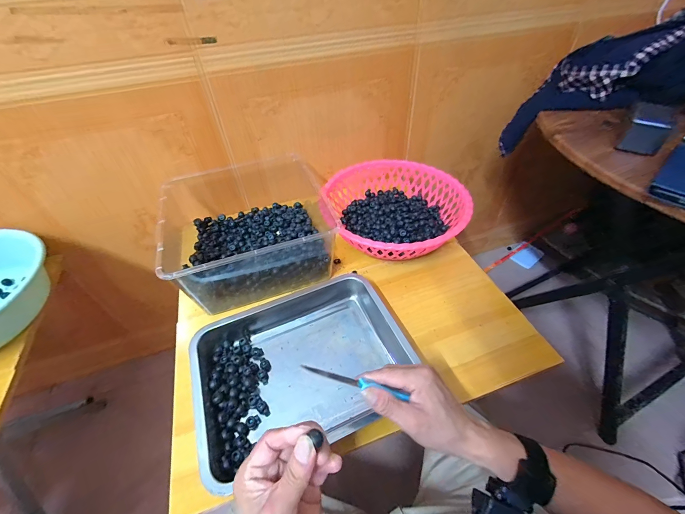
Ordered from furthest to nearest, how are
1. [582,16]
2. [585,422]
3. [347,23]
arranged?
1. [585,422]
2. [582,16]
3. [347,23]

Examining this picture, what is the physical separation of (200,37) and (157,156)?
241 millimetres

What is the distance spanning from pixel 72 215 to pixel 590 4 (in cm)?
129.7

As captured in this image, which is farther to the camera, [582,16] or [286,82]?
[582,16]

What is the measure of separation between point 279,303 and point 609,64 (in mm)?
750

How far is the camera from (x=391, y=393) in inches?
13.58

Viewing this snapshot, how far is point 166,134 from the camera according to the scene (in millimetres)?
604

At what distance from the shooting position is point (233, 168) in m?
0.701

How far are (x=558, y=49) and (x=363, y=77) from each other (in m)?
0.527

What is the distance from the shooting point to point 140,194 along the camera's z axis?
0.669 metres

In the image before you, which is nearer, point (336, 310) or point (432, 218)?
point (336, 310)

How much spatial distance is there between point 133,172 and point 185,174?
10.1cm

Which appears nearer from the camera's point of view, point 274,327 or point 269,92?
point 274,327

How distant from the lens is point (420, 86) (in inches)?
28.53

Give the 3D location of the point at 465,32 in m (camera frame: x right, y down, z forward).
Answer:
(0.279, -0.511, 0.688)

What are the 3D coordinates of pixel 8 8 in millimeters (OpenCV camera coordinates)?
(-483, -359, 436)

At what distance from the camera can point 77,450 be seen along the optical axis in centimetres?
83.7

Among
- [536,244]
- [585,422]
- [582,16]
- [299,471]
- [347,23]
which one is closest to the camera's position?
[299,471]

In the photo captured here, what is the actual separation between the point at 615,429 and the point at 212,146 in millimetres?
1274

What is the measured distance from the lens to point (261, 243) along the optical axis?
64.8cm

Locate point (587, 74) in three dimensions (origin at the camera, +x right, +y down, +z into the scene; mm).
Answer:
(472, -352, 583)

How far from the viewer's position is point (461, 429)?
32.0 cm

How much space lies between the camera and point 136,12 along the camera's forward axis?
0.485 m
